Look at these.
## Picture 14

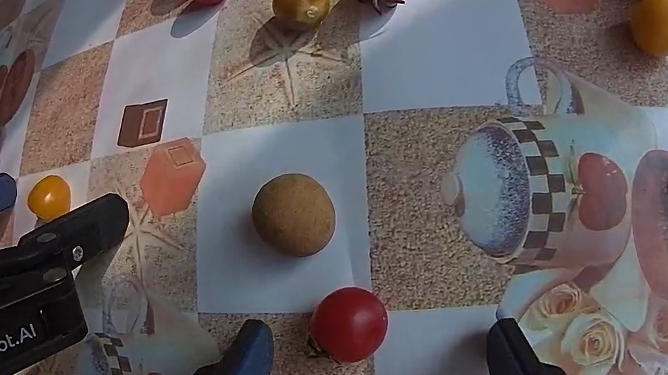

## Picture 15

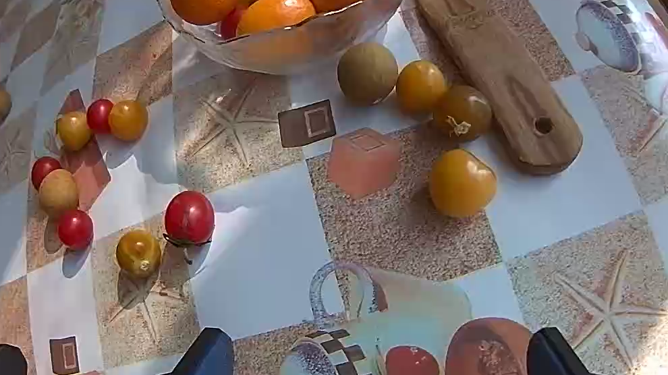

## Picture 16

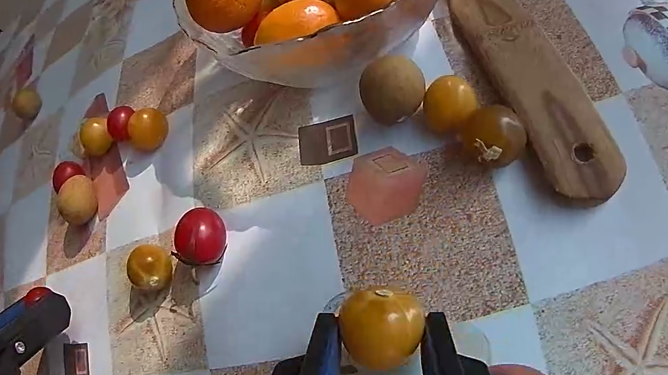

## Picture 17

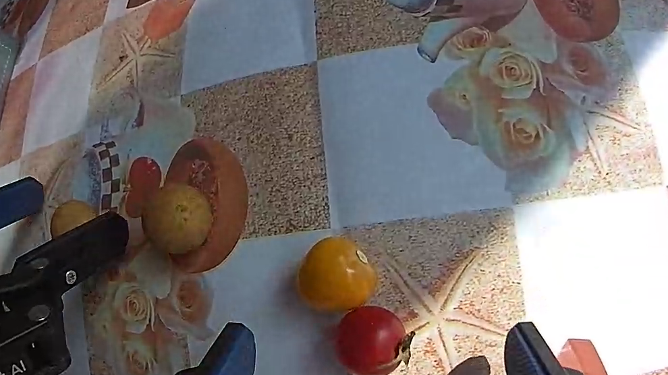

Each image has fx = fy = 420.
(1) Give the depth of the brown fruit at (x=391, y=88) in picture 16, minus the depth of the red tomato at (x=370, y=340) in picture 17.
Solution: 25mm
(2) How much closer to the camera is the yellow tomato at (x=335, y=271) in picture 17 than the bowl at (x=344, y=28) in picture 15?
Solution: 24mm
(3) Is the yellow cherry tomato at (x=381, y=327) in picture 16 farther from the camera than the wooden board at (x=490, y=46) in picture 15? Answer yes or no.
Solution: no
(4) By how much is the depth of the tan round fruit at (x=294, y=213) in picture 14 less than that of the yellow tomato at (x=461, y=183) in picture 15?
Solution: 26mm
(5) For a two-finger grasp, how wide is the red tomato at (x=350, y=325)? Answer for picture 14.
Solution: 22mm
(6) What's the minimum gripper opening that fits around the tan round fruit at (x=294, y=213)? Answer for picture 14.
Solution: 26mm
